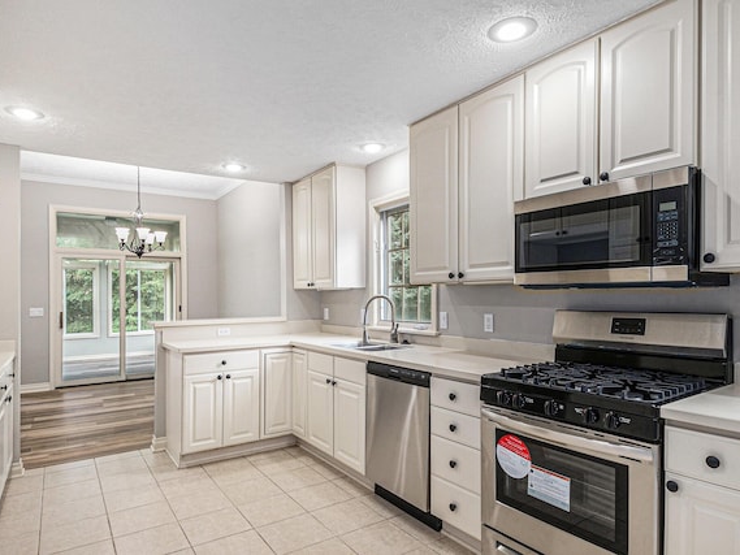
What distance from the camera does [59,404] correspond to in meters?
5.49

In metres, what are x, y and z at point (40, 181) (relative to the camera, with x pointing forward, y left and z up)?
(6.34, 4.36, 1.28)

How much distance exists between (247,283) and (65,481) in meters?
3.48

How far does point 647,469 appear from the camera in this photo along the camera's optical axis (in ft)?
5.31

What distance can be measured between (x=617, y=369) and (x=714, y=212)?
0.81 meters

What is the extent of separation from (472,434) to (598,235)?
110 cm

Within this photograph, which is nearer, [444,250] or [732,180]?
[732,180]

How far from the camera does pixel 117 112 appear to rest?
2991mm

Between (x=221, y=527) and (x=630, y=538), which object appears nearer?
(x=630, y=538)

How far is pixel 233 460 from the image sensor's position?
3.79 metres

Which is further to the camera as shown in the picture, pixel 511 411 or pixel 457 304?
pixel 457 304

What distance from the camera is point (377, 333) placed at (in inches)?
161

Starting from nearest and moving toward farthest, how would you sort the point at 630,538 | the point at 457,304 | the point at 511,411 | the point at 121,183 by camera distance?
the point at 630,538, the point at 511,411, the point at 457,304, the point at 121,183

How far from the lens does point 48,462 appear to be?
374 cm

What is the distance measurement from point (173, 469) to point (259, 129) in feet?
8.45

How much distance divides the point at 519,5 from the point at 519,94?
1.93 ft

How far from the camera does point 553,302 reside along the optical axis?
8.57 feet

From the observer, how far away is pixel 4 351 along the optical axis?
3395mm

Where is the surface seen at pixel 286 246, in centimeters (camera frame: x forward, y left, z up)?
(490, 85, 32)

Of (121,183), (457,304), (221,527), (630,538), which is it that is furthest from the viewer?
(121,183)

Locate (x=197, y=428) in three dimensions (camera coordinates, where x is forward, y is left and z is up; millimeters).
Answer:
(3616, 1304, -1137)

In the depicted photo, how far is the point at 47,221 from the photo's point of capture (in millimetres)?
6357

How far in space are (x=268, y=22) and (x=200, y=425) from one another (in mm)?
2850
